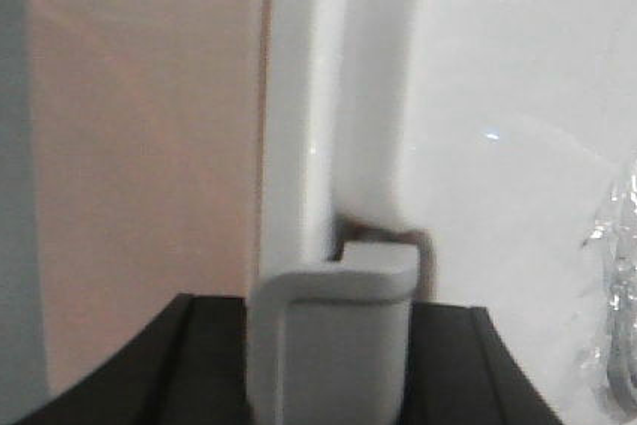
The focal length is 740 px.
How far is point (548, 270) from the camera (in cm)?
15.5
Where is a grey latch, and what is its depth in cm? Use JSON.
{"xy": [329, 320], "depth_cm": 9.3}
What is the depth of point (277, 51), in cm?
10.2
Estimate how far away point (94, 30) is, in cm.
12.7
